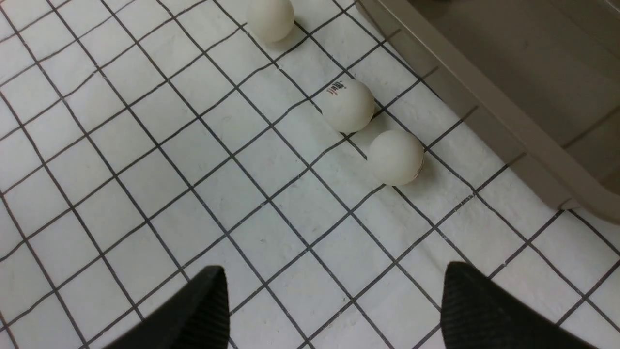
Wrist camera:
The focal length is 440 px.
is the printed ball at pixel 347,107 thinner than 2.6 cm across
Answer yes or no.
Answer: no
